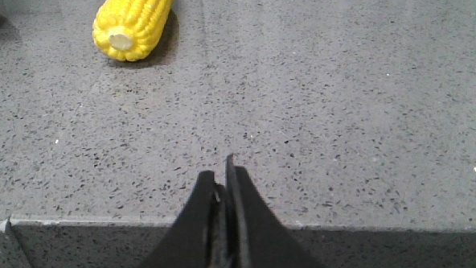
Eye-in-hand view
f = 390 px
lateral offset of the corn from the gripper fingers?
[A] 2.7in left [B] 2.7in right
[A]

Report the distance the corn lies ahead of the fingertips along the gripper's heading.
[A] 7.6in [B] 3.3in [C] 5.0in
[A]

